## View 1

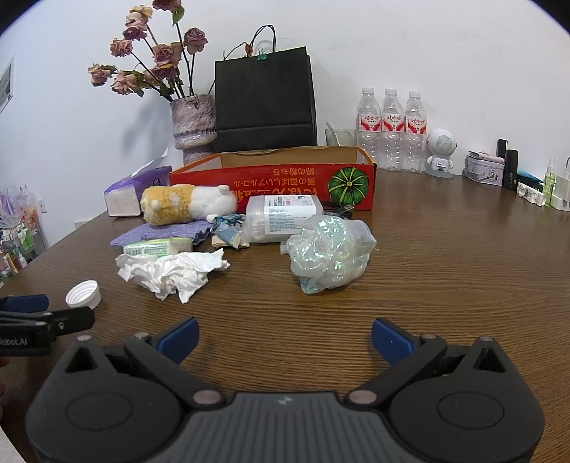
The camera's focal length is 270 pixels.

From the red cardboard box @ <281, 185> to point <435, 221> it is 22.7 cm.
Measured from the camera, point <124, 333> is 18.0 cm away.
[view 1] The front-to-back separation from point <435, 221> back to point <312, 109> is 22.5 cm.
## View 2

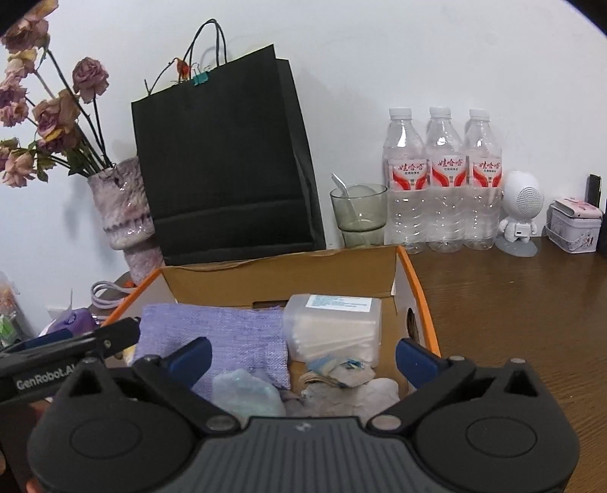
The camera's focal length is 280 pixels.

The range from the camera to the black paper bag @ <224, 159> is 33.8 cm.
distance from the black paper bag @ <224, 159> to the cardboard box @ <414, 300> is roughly 28.5 cm
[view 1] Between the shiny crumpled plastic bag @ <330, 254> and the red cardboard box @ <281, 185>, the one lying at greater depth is the red cardboard box.
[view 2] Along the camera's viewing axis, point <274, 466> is 4.3 cm out.
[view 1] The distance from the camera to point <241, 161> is 58.2 cm.
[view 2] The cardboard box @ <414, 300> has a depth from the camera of 23.0 cm.
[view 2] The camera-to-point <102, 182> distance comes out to 36.0 cm.
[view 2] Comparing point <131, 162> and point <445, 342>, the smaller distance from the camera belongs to point <445, 342>.
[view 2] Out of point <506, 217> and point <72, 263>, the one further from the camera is point <72, 263>.
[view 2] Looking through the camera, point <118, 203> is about 38.3 cm away.
